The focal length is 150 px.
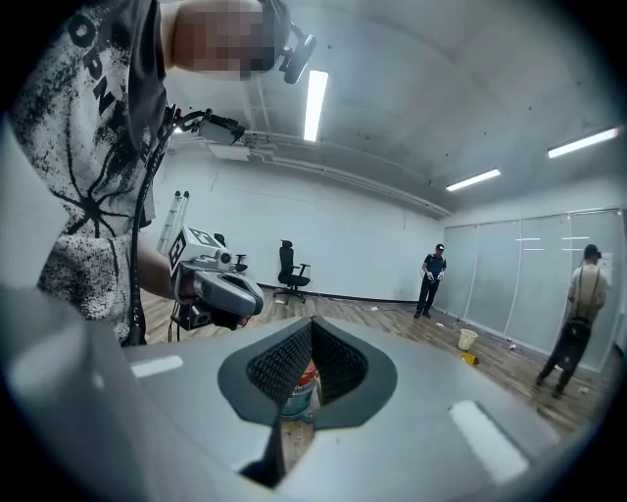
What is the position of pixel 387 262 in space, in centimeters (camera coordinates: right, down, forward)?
(195.2, 54.1, 375.6)

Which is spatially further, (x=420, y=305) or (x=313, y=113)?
(x=420, y=305)

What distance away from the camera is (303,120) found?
8.254ft

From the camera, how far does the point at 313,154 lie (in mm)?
3291

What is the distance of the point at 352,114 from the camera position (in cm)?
236.9

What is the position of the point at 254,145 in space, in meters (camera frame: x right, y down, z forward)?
(-1.377, -2.171, 2.823)

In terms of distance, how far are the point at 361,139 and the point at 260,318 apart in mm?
4216

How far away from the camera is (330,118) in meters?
2.54

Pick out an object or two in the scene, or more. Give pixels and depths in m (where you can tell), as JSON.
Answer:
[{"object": "office chair", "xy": [291, 267], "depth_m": 2.989}, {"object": "vacuum cleaner", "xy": [300, 383]}]

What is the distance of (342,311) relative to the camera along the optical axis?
282.4cm

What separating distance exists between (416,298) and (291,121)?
18.845 ft

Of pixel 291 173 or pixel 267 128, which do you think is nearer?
pixel 267 128

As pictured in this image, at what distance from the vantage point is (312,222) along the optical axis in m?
3.54

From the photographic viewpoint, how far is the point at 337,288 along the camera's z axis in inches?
141.30

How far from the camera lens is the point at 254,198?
338.8cm

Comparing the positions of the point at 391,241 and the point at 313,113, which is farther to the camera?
the point at 391,241

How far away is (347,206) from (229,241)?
3.06 meters

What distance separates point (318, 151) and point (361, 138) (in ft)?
3.50
